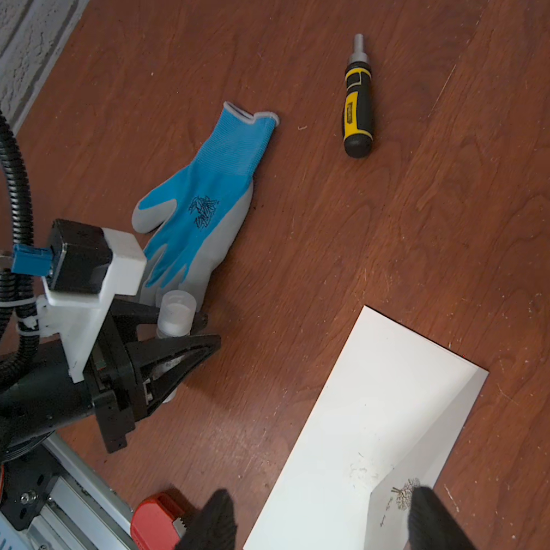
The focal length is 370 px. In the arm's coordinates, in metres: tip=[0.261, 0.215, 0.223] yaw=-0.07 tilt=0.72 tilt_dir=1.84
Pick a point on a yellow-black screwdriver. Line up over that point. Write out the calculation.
Yellow-black screwdriver: at (358, 105)
Spot straight below the gripper: (392, 421)
Gap right in the image ≈ -0.016 m
Gap up in the image ≈ 0.258 m
Image right, in the arm's axes = (cos(yaw), sin(yaw)) = (cos(-0.07), sin(-0.07)) = (0.998, -0.070)
Image up, in the arm's axes = (-sin(yaw), cos(yaw)) = (0.070, 0.998)
Move = gap right * image right + gap up * image up = -0.016 * (0.998, -0.070) + 0.258 * (0.070, 0.998) = (0.002, 0.259) m
New position = tip + move = (0.261, 0.215) + (0.002, 0.259) = (0.263, 0.474) m
Distance to move = sqrt(0.002^2 + 0.259^2) = 0.259 m
Lined up already (within 0.02 m)? 0.259 >= 0.02, so no
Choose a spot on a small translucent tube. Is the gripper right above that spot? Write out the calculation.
Small translucent tube: at (175, 315)
Spot straight below the gripper: (392, 421)
Gap right in the image ≈ -0.164 m
Gap up in the image ≈ 0.081 m
Image right, in the arm's axes = (cos(yaw), sin(yaw)) = (cos(-0.07), sin(-0.07)) = (0.998, -0.070)
Image up, in the arm's axes = (-sin(yaw), cos(yaw)) = (0.070, 0.998)
Move = gap right * image right + gap up * image up = -0.164 * (0.998, -0.070) + 0.081 * (0.070, 0.998) = (-0.158, 0.092) m
New position = tip + move = (0.261, 0.215) + (-0.158, 0.092) = (0.103, 0.307) m
Distance to move = sqrt((-0.158)^2 + 0.092^2) = 0.183 m
Lined up (within 0.02 m)? 0.183 >= 0.02, so no
